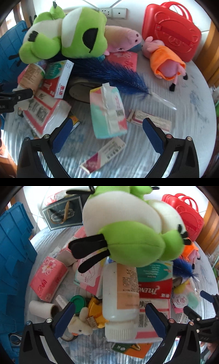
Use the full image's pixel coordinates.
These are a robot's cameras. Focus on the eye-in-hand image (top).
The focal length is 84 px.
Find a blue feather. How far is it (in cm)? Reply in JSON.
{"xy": [113, 76], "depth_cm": 15.0}
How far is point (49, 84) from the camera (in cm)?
14.2
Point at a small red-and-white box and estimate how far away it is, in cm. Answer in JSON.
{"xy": [104, 154], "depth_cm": 13.5}
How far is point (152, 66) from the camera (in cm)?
21.7
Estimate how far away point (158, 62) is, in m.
0.193
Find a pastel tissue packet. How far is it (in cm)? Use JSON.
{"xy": [108, 110], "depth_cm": 10.3}
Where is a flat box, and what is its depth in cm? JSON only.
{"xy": [159, 120], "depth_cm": 15.5}
